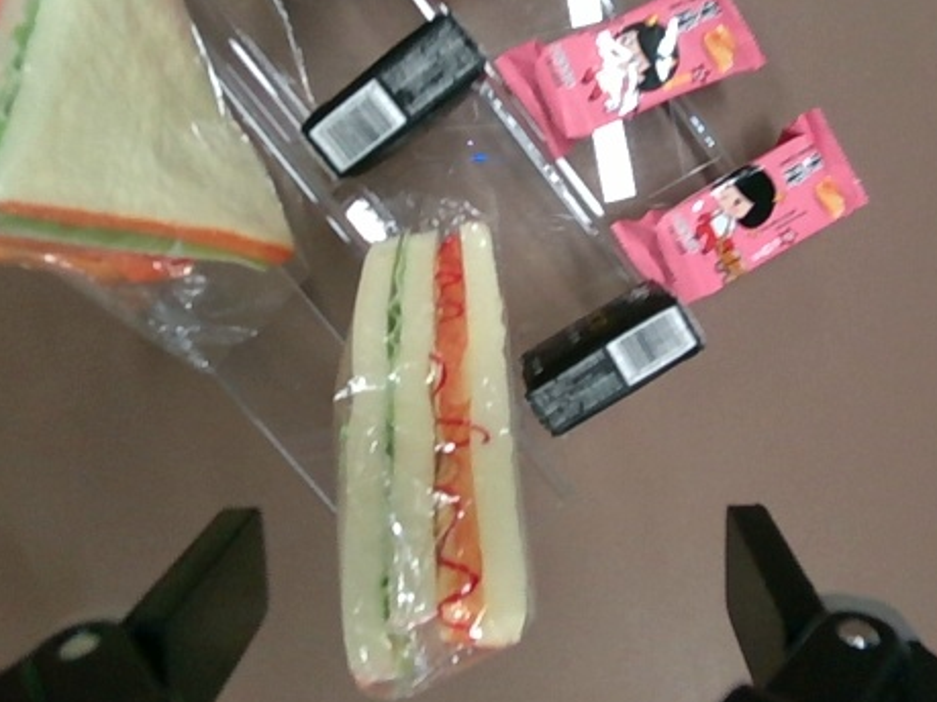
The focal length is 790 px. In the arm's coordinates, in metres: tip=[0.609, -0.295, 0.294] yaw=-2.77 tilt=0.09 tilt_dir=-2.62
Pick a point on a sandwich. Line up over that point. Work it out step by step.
Sandwich: pixel (431, 458)
Spot straight below the gripper: (494, 378)
Error right in the picture ≈ -0.019 m
Error up in the picture ≈ -0.019 m
Picture right, in the arm's axes = (cos(yaw), sin(yaw)) = (cos(-2.77), sin(-2.77)) = (-0.932, -0.363)
Picture up, in the arm's axes = (-sin(yaw), cos(yaw)) = (0.363, -0.932)
Move = error right × picture right + error up × picture up = -0.019 × (-0.932, -0.363) + (-0.019) × (0.363, -0.932) = (0.011, 0.025) m
Target = tip + move = (0.609, -0.295) + (0.011, 0.025) = (0.620, -0.270) m
Distance to move = √(0.011² + 0.025²) = 0.027 m
Already lined up (within 0.02 m)? 0.027 ≥ 0.02, so no
